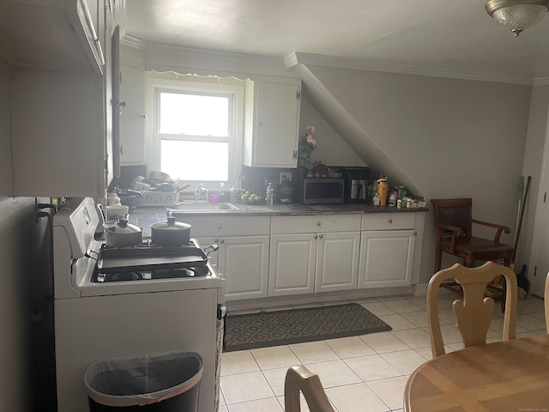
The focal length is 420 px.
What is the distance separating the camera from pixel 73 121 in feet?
4.84

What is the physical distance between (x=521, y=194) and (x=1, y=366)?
175 inches

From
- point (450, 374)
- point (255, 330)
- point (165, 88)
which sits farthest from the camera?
point (165, 88)

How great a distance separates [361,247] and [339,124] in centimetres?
117

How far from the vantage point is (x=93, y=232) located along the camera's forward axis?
1.96 metres

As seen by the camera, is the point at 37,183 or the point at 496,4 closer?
the point at 37,183

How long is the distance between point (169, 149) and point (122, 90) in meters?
0.89

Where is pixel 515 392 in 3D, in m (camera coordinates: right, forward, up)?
(0.70, 1.21, -0.54)

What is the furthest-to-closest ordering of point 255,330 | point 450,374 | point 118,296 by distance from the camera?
1. point 255,330
2. point 118,296
3. point 450,374

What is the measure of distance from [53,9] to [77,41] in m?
0.24

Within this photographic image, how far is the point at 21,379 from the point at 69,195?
27.7 inches

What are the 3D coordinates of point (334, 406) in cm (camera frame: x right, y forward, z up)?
(32, 225, -107)

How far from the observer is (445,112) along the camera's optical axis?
153 inches

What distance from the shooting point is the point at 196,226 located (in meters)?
3.22

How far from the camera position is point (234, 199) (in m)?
3.79

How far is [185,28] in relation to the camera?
2.80 meters

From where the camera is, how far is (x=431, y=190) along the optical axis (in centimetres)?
394

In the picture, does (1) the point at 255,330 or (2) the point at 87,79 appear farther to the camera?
(1) the point at 255,330

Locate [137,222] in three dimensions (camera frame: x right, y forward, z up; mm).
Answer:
(-885, 2721, -108)

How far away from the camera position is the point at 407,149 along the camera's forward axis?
3801mm

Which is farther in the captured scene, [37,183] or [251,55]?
[251,55]

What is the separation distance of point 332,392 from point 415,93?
2.66 m

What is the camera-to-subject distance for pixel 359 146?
4.05m
